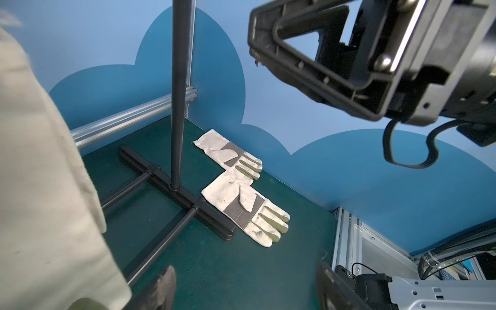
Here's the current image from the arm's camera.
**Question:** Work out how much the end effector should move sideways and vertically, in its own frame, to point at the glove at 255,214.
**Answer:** right 3.3 centimeters, then down 25.1 centimeters

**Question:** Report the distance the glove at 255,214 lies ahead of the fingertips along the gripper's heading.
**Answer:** approx. 32.8 centimeters

